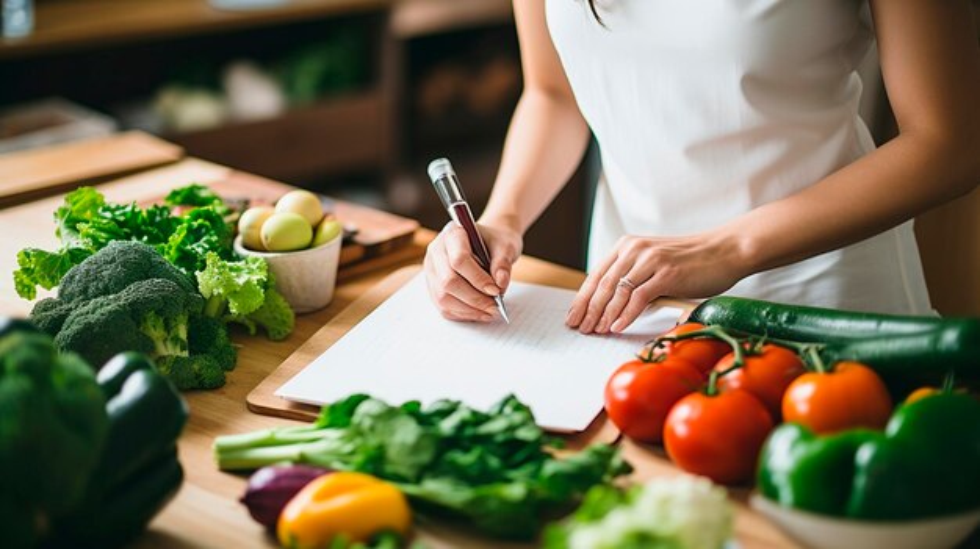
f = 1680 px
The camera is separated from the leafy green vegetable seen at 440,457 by 1093 millimetres.
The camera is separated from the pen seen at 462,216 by 1361 millimetres.
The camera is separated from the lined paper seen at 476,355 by 1283 millimetres.
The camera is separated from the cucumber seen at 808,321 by 1192 millimetres.
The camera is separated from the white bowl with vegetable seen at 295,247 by 1388 millimetres.
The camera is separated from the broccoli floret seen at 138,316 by 1233 millimetres.
